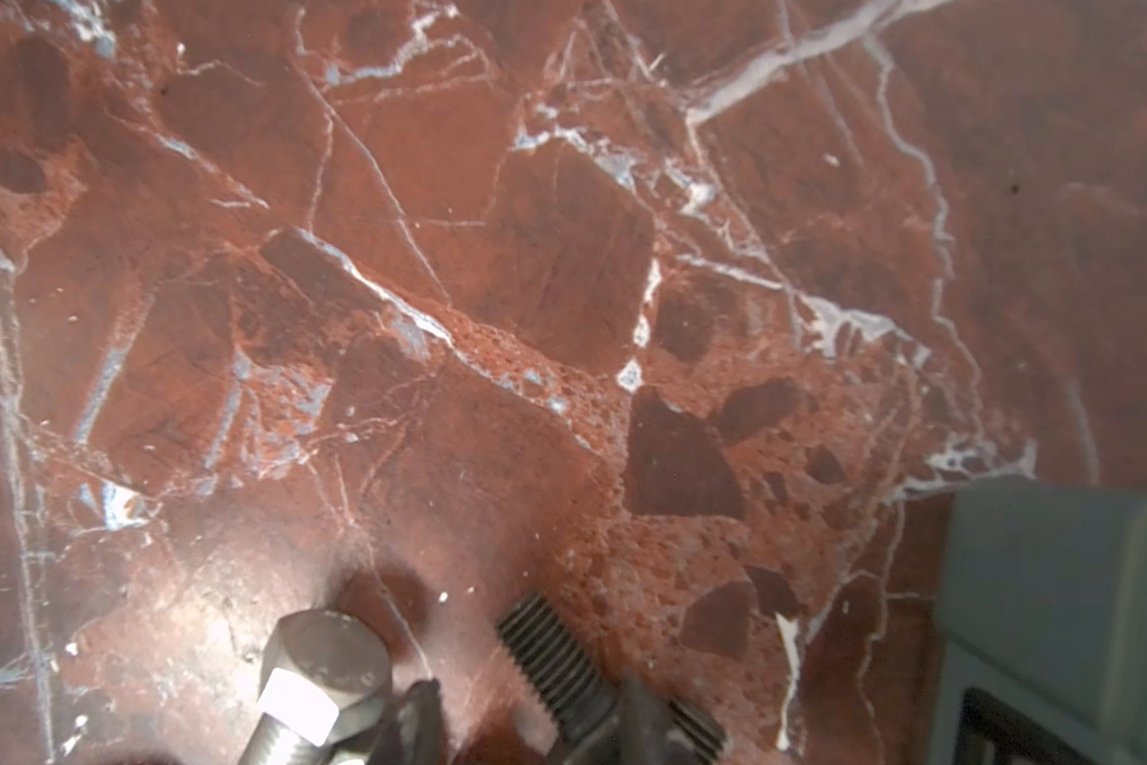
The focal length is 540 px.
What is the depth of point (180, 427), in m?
0.126
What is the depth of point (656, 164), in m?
0.122
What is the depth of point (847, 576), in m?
0.117
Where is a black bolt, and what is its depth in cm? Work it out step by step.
Location: (566, 679)
Edges: (530, 683), (582, 647)
Size in the image = √((582 − 530)² + (683 − 647)²) = 63 px
True size ≈ 1.3 cm
Distance = focal length × true size / size in the image = 540 × 1.3 / 63 = 11.1 cm
